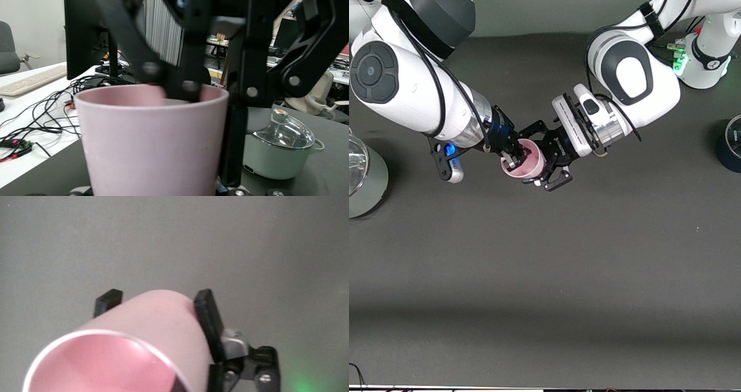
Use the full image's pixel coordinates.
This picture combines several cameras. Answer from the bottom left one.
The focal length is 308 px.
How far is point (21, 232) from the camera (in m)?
0.52
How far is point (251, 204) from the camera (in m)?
0.51
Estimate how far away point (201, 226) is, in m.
0.53
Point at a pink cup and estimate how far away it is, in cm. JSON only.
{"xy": [128, 349], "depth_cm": 20.2}
